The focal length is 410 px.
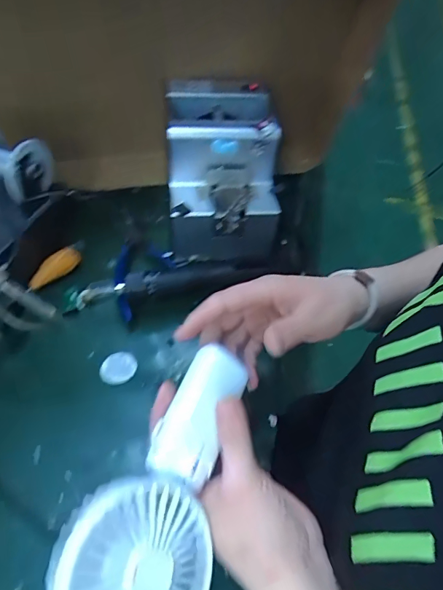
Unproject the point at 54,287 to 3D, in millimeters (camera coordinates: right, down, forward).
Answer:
(-191, -9, 465)

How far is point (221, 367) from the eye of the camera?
0.991ft

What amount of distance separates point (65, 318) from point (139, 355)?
0.095 metres

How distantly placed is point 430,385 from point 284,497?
0.380ft

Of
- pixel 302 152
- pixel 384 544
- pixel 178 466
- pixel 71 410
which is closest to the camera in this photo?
pixel 384 544

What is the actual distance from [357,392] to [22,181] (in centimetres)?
37.6

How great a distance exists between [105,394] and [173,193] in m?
0.238

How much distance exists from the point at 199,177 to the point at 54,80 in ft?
0.739

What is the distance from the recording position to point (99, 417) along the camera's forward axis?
0.380 metres

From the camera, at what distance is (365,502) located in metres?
0.237

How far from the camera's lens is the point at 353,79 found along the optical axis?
0.548 meters

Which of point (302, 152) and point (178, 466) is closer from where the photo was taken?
point (178, 466)

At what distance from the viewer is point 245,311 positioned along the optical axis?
0.323m

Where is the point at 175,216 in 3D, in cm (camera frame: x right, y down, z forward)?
(-5.0, -8.6, 44.8)

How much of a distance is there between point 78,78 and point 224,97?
7.58 inches

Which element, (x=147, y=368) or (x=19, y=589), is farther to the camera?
(x=147, y=368)

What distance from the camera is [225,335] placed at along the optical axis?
1.124ft

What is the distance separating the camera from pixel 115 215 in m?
0.534

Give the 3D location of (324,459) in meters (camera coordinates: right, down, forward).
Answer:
(0.080, 0.128, 0.315)

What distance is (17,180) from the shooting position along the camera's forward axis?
41.2 cm

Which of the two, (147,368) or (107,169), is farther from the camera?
(107,169)

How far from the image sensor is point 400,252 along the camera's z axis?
1873mm

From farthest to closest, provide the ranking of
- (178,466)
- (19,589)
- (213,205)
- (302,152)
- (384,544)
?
(302,152) → (213,205) → (19,589) → (178,466) → (384,544)
